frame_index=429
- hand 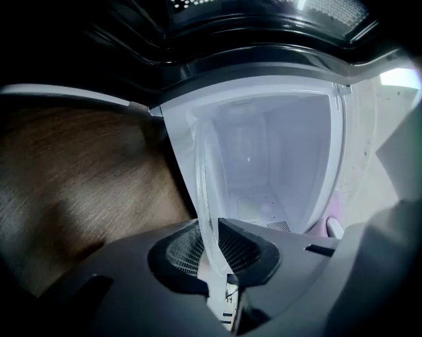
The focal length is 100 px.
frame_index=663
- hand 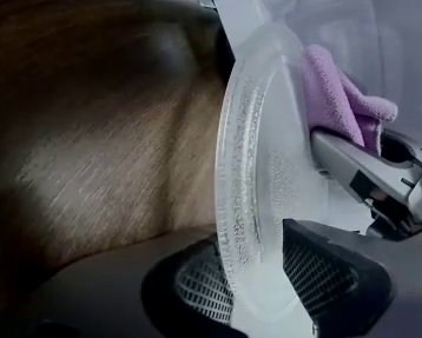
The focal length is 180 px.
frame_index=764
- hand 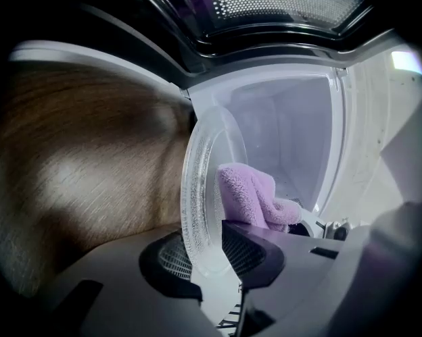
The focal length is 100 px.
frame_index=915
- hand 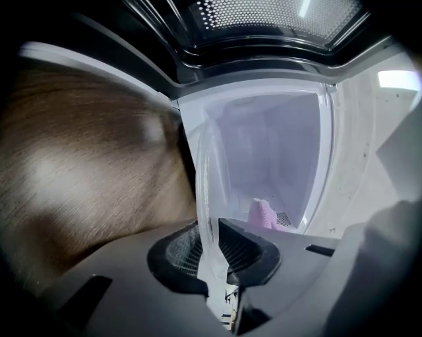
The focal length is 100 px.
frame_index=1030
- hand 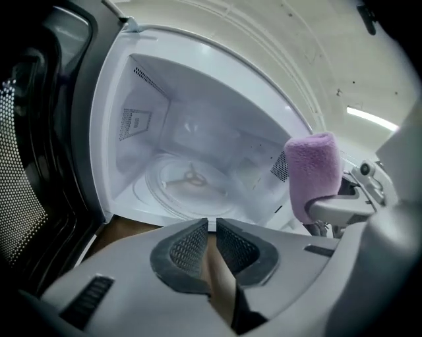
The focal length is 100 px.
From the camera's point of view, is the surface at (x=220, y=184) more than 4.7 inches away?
yep

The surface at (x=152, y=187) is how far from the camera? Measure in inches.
6.6

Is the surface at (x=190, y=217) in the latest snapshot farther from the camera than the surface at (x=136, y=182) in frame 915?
yep

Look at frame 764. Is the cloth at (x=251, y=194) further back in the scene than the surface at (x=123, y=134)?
yep

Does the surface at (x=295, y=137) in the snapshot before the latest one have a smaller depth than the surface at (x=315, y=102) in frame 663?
nope

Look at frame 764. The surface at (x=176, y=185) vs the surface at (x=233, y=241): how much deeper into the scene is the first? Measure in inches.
0.8

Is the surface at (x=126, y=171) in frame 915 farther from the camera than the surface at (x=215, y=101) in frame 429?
nope

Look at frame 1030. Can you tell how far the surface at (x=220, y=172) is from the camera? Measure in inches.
14.9

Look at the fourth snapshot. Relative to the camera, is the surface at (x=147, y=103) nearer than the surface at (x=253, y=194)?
yep

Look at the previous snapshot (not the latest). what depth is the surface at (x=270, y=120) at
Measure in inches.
11.6

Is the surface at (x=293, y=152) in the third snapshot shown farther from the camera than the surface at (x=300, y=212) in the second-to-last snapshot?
yep

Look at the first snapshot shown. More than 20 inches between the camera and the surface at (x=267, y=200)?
nope

